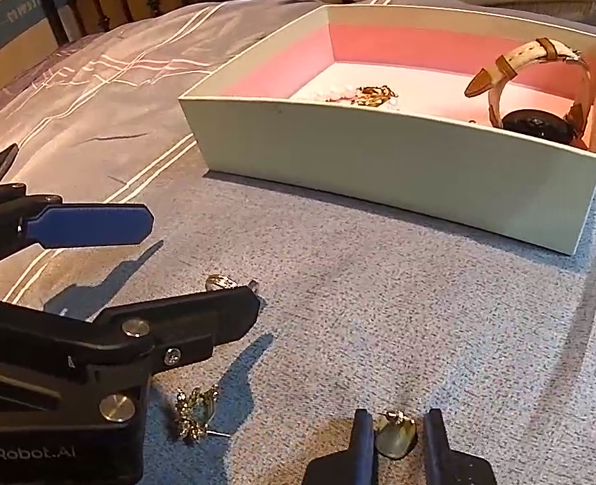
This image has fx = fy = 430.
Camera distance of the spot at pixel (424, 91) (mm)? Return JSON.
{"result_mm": 258}
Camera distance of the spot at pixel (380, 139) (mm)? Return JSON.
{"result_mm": 163}
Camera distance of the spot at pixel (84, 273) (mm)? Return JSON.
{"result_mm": 211}
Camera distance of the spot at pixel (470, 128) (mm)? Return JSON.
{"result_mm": 136}
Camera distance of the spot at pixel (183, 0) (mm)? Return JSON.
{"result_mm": 1064}
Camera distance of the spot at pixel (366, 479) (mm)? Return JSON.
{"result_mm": 78}
